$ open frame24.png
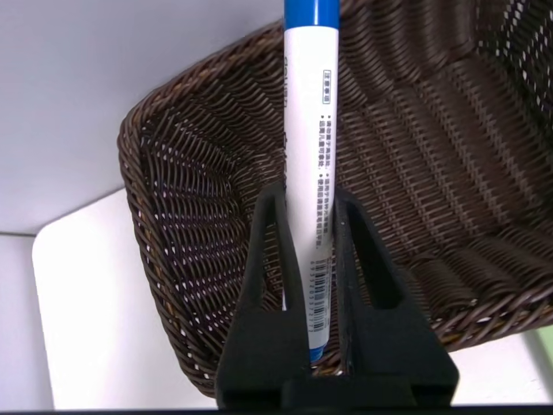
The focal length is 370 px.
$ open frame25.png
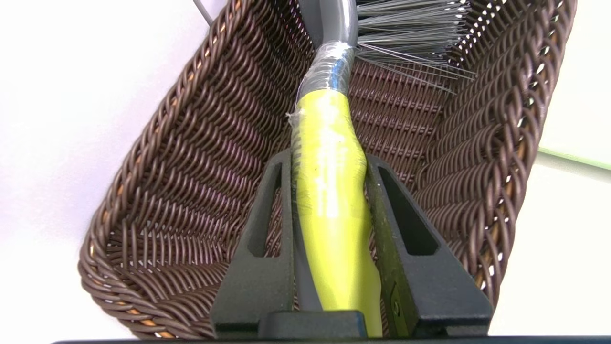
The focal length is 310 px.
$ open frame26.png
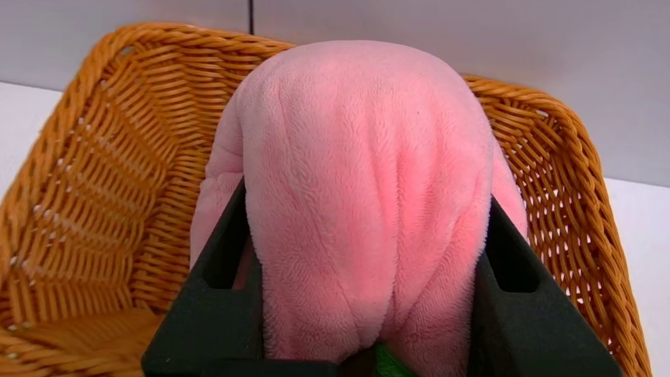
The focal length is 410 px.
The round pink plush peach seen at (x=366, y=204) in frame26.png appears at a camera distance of 3.3 in.
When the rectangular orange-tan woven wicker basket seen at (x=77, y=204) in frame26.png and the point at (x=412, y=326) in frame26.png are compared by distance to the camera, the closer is the point at (x=412, y=326) in frame26.png.
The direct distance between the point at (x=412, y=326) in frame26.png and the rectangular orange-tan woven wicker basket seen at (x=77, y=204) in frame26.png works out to 7.7 in.
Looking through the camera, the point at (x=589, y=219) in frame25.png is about 8.4 in away.
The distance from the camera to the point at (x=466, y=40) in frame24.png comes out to 10.3 in.
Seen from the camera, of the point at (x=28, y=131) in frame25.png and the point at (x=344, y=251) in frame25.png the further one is the point at (x=28, y=131) in frame25.png.
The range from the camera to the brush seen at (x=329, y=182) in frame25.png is 4.2 in.
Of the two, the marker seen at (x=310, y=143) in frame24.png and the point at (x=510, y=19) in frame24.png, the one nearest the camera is the marker seen at (x=310, y=143) in frame24.png.
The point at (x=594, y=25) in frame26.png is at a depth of 9.0 in.
